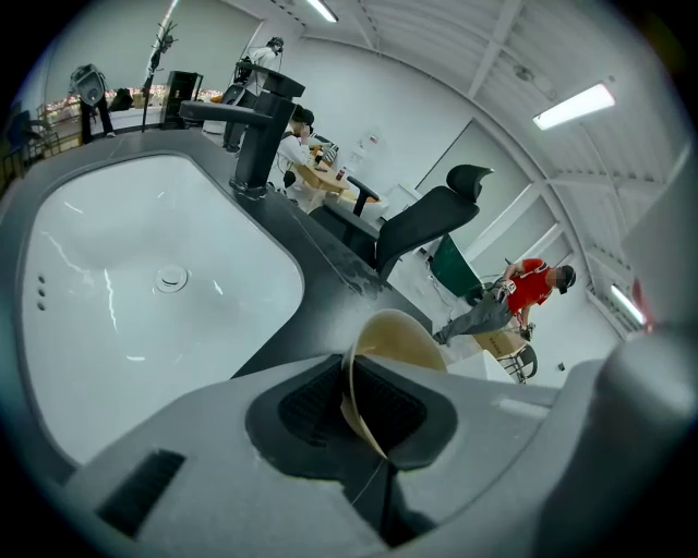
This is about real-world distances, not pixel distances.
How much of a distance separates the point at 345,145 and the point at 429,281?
2877 millimetres

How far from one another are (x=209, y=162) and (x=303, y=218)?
0.722 ft

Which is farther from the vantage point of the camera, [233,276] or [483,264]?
[483,264]

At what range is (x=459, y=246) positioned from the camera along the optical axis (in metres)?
2.906

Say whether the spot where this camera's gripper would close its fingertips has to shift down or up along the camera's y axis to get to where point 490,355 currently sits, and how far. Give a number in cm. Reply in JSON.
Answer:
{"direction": "down", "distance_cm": 44.9}

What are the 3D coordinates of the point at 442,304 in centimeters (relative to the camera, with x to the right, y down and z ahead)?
(133.7, 45.2, 215.2)

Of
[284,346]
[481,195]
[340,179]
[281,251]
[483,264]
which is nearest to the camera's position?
[284,346]

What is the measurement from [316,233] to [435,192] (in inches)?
36.51

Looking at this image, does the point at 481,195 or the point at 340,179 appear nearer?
the point at 340,179

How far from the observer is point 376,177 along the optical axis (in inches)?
109.88

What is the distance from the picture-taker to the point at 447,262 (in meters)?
2.441

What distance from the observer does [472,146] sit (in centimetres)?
202.4

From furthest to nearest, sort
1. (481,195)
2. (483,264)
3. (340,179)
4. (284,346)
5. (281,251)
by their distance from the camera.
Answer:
(483,264), (481,195), (340,179), (281,251), (284,346)

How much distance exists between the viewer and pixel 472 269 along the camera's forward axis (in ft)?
7.978

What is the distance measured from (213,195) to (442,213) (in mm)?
805

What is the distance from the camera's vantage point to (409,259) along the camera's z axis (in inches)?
97.82

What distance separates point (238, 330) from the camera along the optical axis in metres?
0.118

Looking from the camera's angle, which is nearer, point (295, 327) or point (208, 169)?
point (295, 327)

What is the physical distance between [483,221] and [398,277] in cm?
224.1

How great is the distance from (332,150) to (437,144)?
1.880 metres

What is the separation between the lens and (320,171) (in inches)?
61.76

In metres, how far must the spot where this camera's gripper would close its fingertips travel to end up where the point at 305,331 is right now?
0.062

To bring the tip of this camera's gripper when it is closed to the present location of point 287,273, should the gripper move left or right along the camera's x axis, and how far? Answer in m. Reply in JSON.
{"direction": "left", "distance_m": 0.077}

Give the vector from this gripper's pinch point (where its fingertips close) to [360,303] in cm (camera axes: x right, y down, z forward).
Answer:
(0.7, -1.4, 10.0)

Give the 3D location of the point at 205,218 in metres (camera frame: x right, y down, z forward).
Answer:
(-0.177, -0.068, 0.161)

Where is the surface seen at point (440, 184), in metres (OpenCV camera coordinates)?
(1.652, -1.599, 2.552)

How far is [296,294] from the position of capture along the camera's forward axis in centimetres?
16.9
